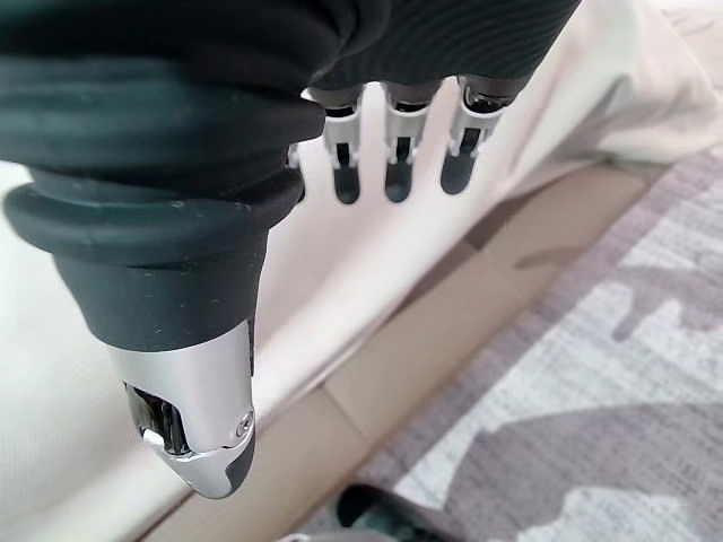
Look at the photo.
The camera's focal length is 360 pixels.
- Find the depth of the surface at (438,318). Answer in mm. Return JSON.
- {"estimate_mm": 386}
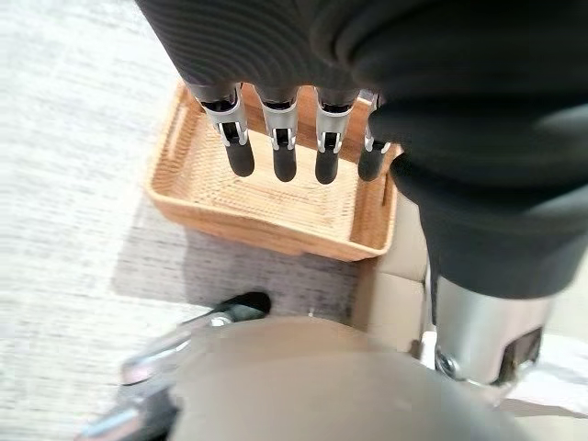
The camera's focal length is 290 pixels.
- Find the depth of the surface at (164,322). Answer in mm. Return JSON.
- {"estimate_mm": 574}
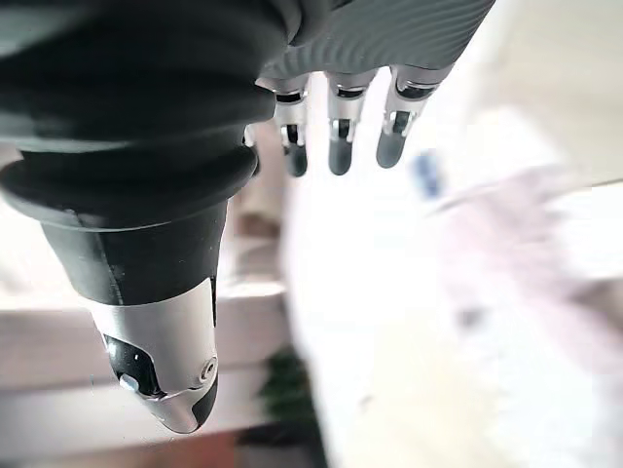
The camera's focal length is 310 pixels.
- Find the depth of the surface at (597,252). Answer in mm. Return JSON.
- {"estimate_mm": 304}
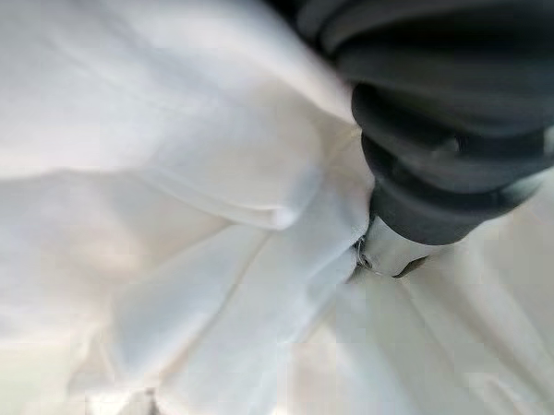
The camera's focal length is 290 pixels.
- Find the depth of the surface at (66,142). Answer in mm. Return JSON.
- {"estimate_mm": 92}
